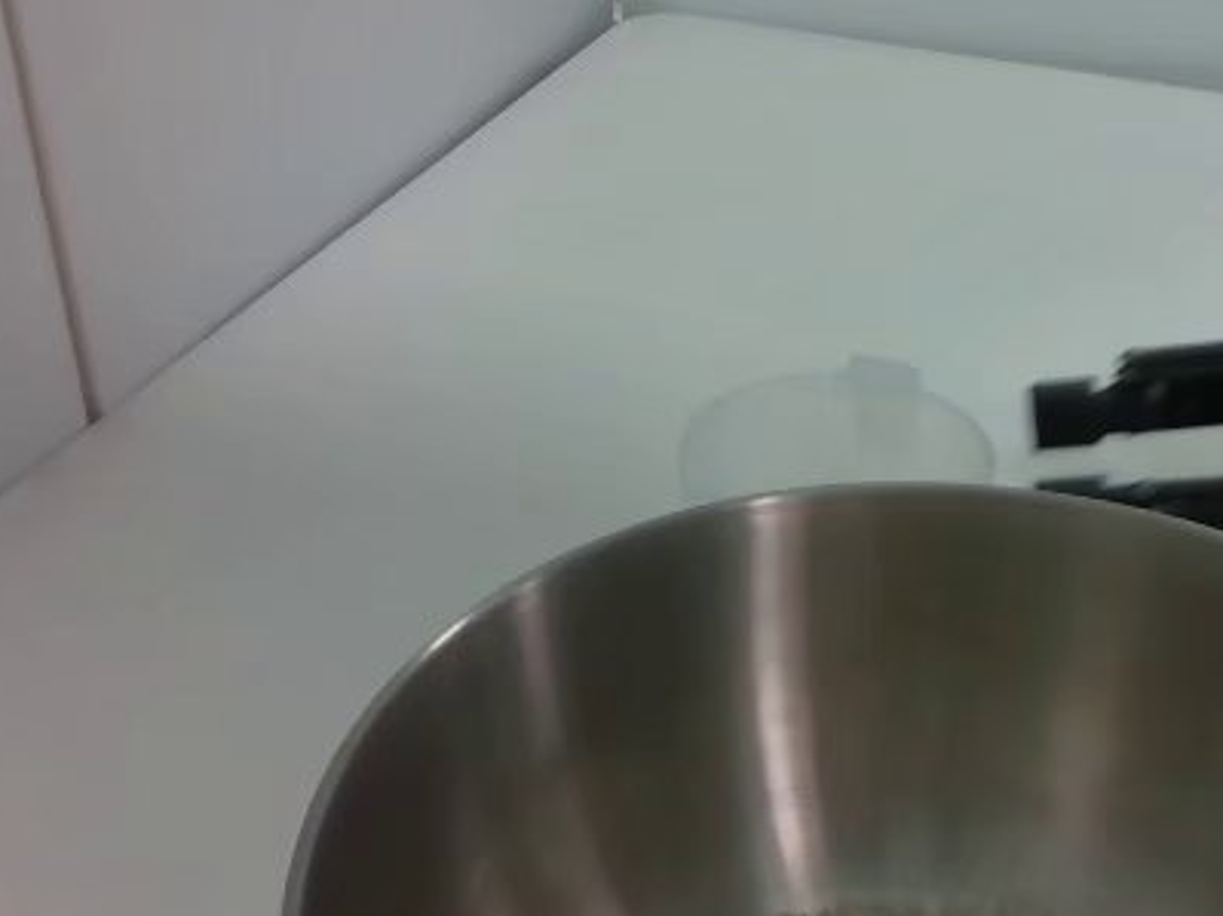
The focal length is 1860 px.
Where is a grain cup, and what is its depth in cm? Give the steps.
Position in the image: (838, 433)
Opposite edges: (685, 437), (966, 416)
Size in pixels = sqrt((966 - 685)^2 + (437 - 416)^2) = 282 px
Actual size: about 8.7 cm
Depth = focal length * actual size / size in pixels = 1860 * 8.7 / 282 = 57.4 cm
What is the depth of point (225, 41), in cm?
58.8
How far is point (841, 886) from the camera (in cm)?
39.5
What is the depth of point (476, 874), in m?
0.345
